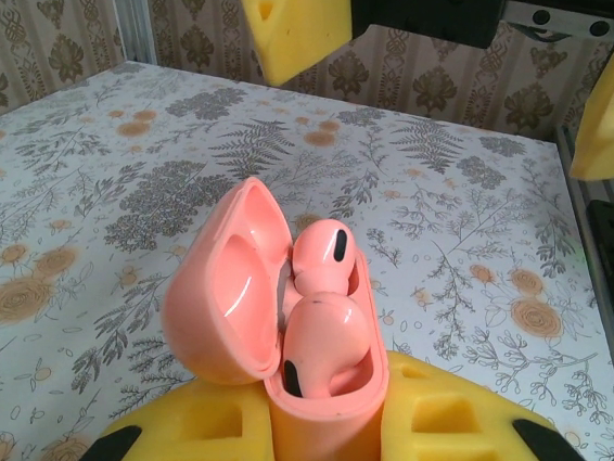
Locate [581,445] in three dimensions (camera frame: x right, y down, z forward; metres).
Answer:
(0.169, 0.132, 0.255)

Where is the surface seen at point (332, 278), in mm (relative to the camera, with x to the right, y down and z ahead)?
(5, 10, 86)

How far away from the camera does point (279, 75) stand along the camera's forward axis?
12.9cm

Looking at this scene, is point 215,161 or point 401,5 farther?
point 215,161

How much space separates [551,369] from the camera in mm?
296

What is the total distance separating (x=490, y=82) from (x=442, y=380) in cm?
64.4

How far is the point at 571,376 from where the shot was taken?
292 mm

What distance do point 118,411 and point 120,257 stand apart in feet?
0.462

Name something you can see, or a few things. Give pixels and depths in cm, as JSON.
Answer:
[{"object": "case", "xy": [331, 415], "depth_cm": 6.4}]

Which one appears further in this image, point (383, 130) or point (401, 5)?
point (383, 130)

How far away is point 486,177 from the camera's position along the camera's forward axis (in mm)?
495

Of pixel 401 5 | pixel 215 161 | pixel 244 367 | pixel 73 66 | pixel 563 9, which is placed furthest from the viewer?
pixel 73 66

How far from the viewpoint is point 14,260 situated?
35.4 centimetres

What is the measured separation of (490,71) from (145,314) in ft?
1.856

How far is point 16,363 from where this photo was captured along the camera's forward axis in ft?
0.923

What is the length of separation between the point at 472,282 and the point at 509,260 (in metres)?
0.053

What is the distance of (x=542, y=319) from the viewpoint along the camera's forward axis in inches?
13.03

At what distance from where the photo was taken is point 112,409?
10.27 inches
